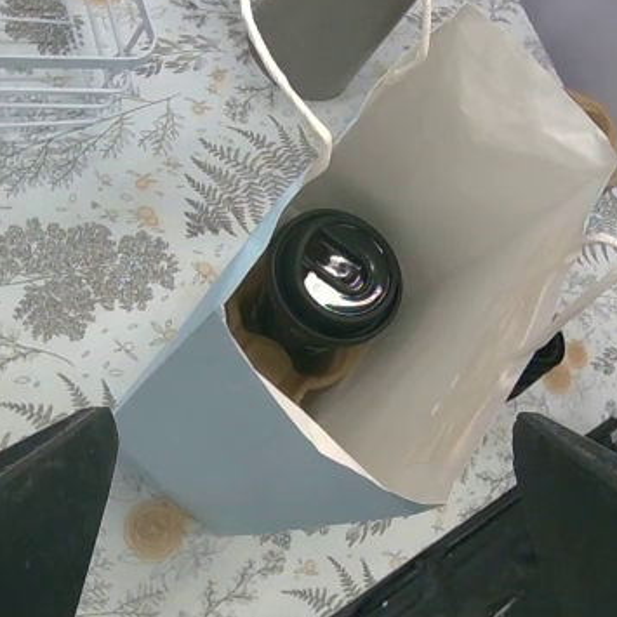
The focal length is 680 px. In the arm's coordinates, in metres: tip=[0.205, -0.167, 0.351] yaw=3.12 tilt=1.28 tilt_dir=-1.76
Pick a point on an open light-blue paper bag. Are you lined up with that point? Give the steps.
Open light-blue paper bag: at (211, 444)
Going straight down, the gripper lands at: (64, 541)
Gap right in the image ≈ 0.032 m
Gap up in the image ≈ 0.031 m
Image right, in the arm's axes = (cos(yaw), sin(yaw)) = (cos(3.12), sin(3.12)) = (-1.000, 0.022)
Image up, in the arm's axes = (-sin(yaw), cos(yaw)) = (-0.022, -1.000)
Move = gap right × image right + gap up × image up = 0.032 × (-1.000, 0.022) + 0.031 × (-0.022, -1.000) = (-0.033, -0.030) m
Target = tip + move = (0.205, -0.167) + (-0.033, -0.030) = (0.172, -0.197) m
Length of the move = √((-0.033)² + (-0.030)²) = 0.045 m
Lined up (within 0.02 m)? 0.045 ≥ 0.02, so no
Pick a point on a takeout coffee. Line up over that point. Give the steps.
Takeout coffee: at (332, 284)
Going straight down, the gripper lands at: (64, 541)
Gap right in the image ≈ 0.116 m
Gap up in the image ≈ 0.146 m
Image right, in the arm's axes = (cos(yaw), sin(yaw)) = (cos(3.12), sin(3.12)) = (-1.000, 0.022)
Image up, in the arm's axes = (-sin(yaw), cos(yaw)) = (-0.022, -1.000)
Move = gap right × image right + gap up × image up = 0.116 × (-1.000, 0.022) + 0.146 × (-0.022, -1.000) = (-0.119, -0.143) m
Target = tip + move = (0.205, -0.167) + (-0.119, -0.143) = (0.086, -0.310) m
Length of the move = √((-0.119)² + (-0.143)²) = 0.186 m
Already lined up (within 0.02 m)? 0.186 ≥ 0.02, so no
